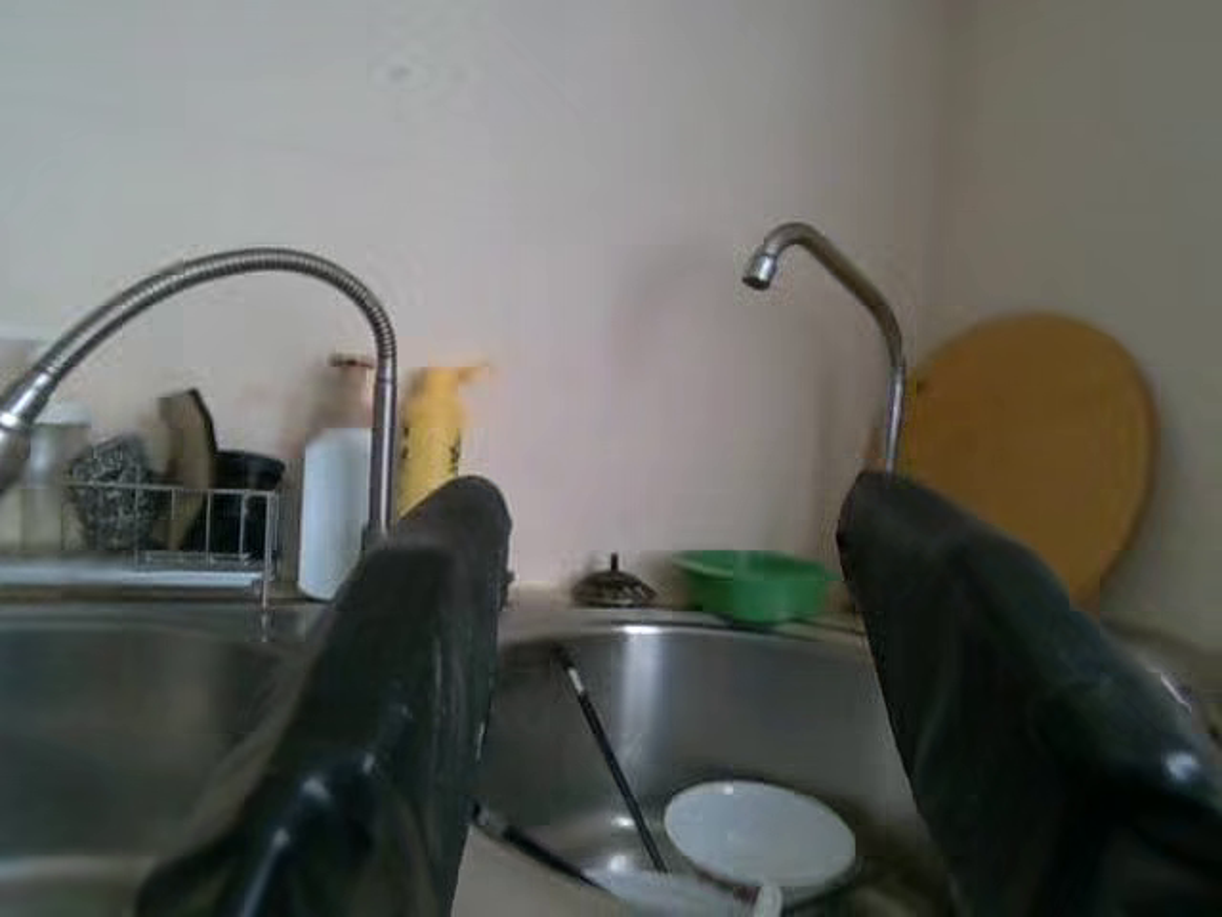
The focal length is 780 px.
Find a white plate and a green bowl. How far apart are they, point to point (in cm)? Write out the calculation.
White plate: at (758, 835), depth ~ 54.7 cm
Green bowl: at (749, 579), depth ~ 63.4 cm
Difference across the image ~ 16.7 cm
Depth difference = 63.4 - 54.7 = 8.7 cm
Distance = sqrt(difference across the image**2 + depth difference**2) = sqrt(16.7**2 + 8.7**2) = 18.8 cm
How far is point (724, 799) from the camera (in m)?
0.587
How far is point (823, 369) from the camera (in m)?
0.803
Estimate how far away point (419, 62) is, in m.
0.666
